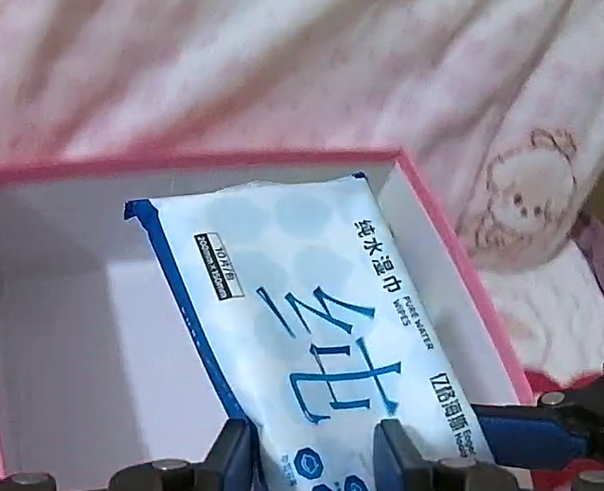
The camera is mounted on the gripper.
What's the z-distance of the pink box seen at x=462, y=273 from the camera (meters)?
0.40 meters

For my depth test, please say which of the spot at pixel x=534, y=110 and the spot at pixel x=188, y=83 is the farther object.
The spot at pixel x=534, y=110

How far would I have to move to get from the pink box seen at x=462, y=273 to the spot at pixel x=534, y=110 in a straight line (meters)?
0.16 meters

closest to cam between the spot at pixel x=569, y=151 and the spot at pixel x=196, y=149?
The spot at pixel x=196, y=149

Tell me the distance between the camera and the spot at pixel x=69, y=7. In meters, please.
0.34 meters

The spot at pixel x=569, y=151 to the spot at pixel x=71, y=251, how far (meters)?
0.39 meters

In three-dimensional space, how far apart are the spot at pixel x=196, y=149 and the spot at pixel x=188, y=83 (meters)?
0.05 meters

